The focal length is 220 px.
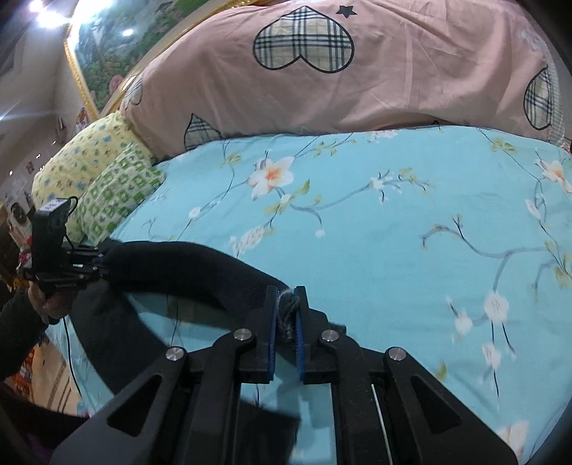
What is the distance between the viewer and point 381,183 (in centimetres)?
27.6

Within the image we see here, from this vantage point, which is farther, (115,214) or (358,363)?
(115,214)

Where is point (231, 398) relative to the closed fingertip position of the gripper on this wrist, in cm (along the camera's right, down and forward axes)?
(-1.6, 0.8, -8.2)

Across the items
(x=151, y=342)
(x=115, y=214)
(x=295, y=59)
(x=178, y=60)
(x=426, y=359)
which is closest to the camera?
(x=426, y=359)

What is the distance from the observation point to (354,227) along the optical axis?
0.245 m

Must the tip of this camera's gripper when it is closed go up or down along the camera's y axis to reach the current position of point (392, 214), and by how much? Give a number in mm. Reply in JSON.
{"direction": "up", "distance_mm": 61}

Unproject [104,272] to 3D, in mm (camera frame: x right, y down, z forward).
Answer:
(-270, 55, 247)

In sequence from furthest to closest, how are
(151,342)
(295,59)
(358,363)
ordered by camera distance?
(295,59) → (151,342) → (358,363)

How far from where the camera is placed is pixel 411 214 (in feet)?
0.727

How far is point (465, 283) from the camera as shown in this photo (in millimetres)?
144

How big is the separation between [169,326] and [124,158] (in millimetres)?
644

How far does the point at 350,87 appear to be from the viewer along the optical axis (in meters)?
0.348

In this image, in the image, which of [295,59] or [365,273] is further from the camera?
[295,59]

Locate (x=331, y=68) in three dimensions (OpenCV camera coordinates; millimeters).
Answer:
(95, -334, 337)

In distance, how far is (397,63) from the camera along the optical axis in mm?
276

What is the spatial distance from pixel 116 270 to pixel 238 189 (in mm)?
274

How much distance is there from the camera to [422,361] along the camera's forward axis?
12.3cm

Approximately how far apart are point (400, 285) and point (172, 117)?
693mm

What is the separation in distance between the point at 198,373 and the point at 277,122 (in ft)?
1.641

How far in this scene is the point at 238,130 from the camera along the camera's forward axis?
50.3 cm

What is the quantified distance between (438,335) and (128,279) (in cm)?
36.5

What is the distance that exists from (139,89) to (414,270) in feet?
2.717

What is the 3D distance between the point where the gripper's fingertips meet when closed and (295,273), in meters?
0.107

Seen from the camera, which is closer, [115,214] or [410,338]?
[410,338]

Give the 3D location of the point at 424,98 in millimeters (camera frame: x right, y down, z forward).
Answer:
(259, -254, 284)

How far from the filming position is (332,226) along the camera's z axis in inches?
10.23

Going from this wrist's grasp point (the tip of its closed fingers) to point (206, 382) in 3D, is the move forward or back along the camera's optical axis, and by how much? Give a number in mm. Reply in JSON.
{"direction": "back", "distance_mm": 78}
